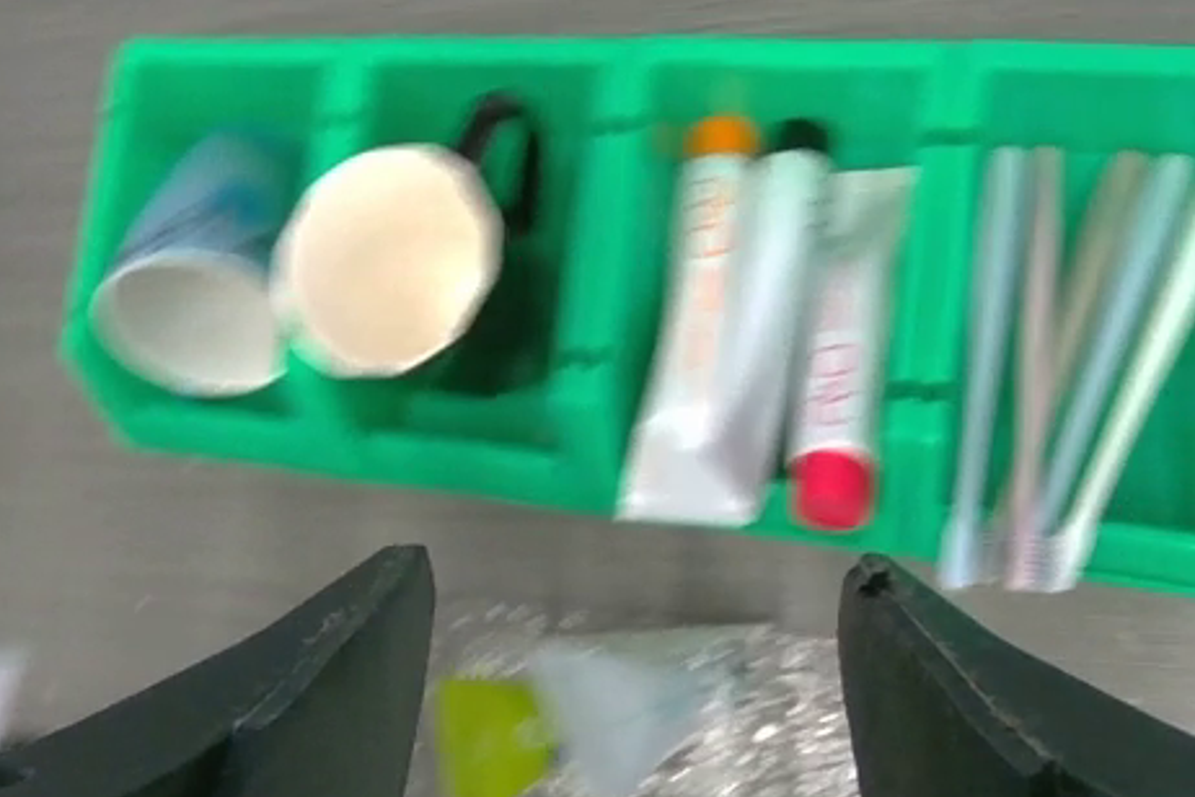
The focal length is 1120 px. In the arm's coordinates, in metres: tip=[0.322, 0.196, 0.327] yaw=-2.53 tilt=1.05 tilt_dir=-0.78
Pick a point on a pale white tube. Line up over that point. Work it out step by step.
Pale white tube: pixel (870, 195)
Going straight down, the gripper lands at: (868, 594)
Gap right in the picture: about 0.006 m
Gap up in the picture: about 0.163 m
Picture right, in the arm's axes = (cos(yaw), sin(yaw)) = (cos(-2.53), sin(-2.53)) = (-0.819, -0.574)
Picture up, in the arm's axes = (-sin(yaw), cos(yaw)) = (0.574, -0.819)
Move = gap right * picture right + gap up * picture up = 0.006 * (-0.819, -0.574) + 0.163 * (0.574, -0.819) = (0.089, -0.137) m
New position = tip + move = (0.322, 0.196) + (0.089, -0.137) = (0.411, 0.059) m
Length of the move = sqrt(0.089^2 + (-0.137)^2) = 0.163 m
Lined up to begin with (within 0.02 m)? 0.163 >= 0.02, so no
